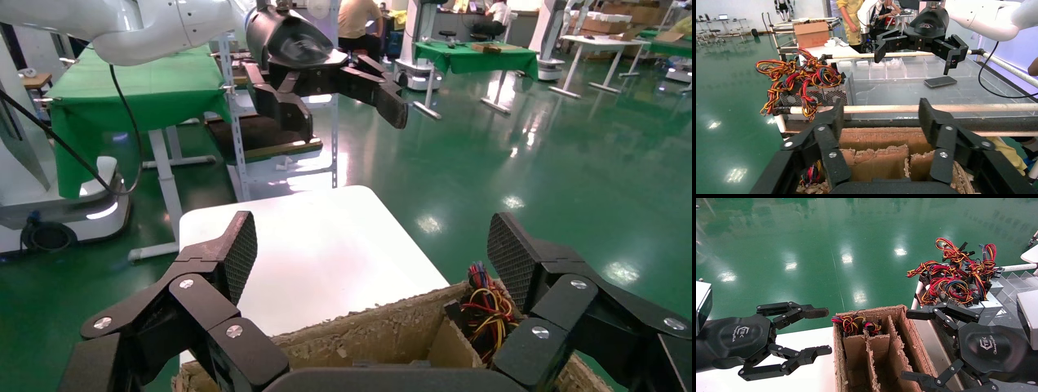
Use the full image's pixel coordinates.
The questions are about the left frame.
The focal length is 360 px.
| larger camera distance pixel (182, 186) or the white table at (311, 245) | pixel (182, 186) |
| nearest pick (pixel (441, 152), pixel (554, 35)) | pixel (441, 152) |
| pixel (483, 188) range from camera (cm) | 246 |
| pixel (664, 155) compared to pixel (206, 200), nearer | pixel (206, 200) |
